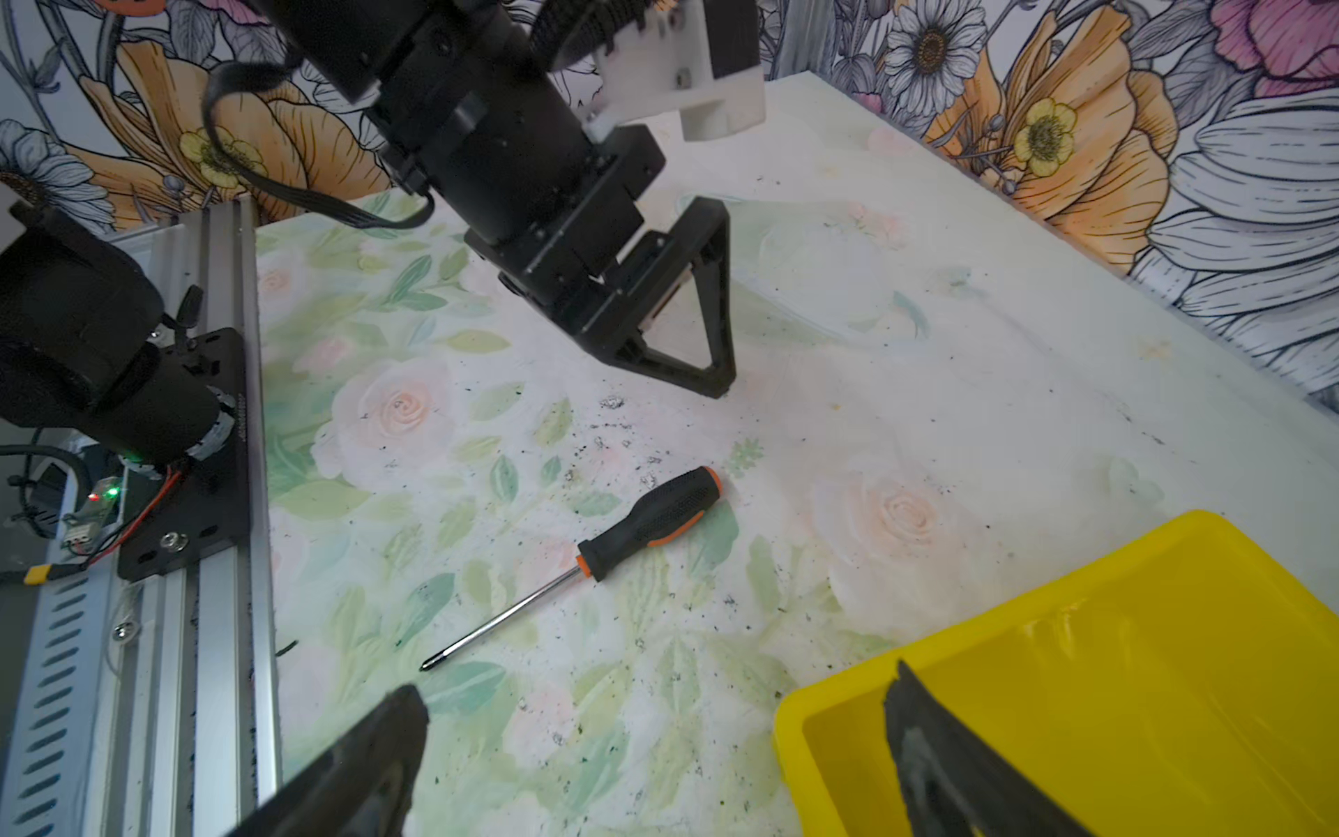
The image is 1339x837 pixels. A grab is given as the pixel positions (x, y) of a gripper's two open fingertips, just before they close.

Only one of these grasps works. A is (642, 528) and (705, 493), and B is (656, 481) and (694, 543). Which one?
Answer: B

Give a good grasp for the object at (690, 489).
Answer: [[633, 492], [671, 558]]

